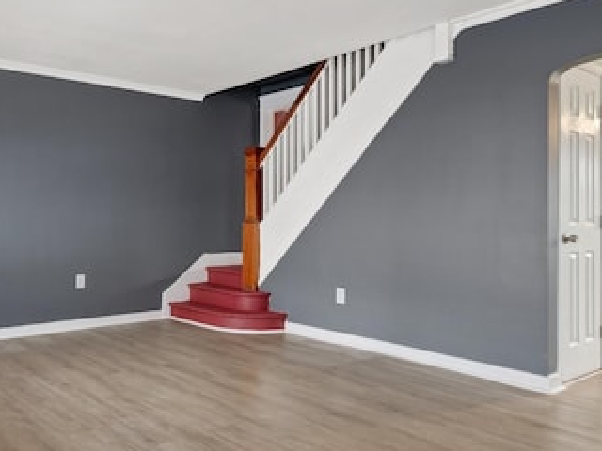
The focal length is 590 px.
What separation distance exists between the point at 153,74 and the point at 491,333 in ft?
11.8

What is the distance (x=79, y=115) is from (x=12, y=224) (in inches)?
46.6

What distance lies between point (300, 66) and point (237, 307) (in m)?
2.28

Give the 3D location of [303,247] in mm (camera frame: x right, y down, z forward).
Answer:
(4, 193, 5293)

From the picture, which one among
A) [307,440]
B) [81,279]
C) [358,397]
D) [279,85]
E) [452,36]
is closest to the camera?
[307,440]

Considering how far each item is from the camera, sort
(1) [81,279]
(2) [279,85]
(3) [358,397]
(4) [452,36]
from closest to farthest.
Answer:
(3) [358,397] → (4) [452,36] → (1) [81,279] → (2) [279,85]

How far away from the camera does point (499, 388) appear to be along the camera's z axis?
380cm

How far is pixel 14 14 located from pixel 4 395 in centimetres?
240

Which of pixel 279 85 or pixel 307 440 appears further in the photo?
pixel 279 85

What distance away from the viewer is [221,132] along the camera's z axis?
21.1ft

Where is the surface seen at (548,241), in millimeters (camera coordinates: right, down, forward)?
(1479, 97, 3769)

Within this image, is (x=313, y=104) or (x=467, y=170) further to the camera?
(x=313, y=104)

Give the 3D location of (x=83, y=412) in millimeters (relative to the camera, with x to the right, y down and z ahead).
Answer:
(-1168, 1002, 3014)

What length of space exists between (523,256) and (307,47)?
2192 millimetres

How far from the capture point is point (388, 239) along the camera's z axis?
15.2 ft

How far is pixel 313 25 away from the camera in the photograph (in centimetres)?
404

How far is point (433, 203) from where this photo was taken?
4329 millimetres

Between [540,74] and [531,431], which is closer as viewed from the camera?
[531,431]

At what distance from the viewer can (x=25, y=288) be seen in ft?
15.8

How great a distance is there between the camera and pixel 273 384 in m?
3.70

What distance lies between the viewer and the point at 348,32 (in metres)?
4.23

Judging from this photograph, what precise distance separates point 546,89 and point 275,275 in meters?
2.81

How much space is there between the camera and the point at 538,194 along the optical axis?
3800 mm
